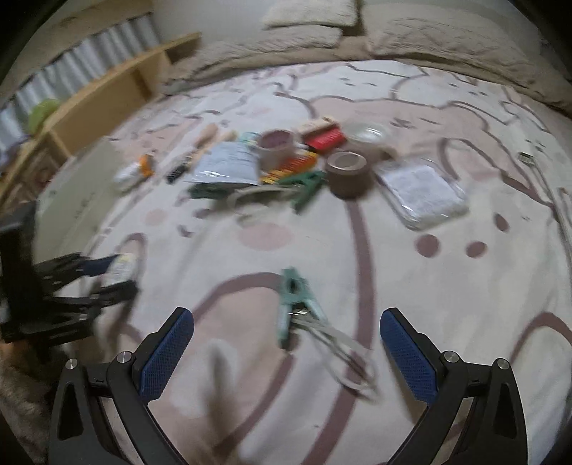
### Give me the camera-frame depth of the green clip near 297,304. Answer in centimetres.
about 13.4 cm

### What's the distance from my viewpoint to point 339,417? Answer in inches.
about 3.5 in

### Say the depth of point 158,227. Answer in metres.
about 0.226 m

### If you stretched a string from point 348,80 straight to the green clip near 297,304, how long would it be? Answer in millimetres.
about 484 mm

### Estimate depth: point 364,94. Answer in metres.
about 0.313 m

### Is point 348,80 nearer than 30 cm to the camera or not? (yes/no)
no

